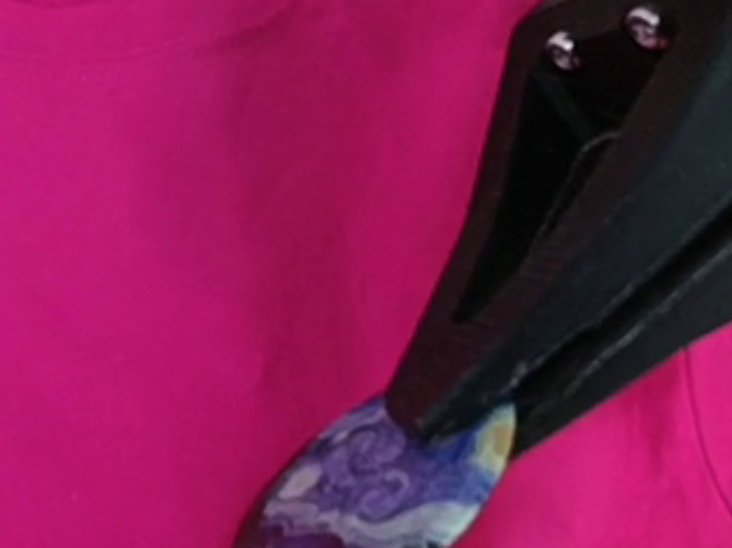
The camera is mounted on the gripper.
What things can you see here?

Black gripper, swirl-patterned object, pink fabric

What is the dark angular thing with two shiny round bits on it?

It looks like the black jaws of a gripper, with two shiny metal screws or pins.

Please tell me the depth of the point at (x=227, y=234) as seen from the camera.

17.0 cm.

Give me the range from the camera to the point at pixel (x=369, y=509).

9.5 cm.

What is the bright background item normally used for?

Wearing as clothing

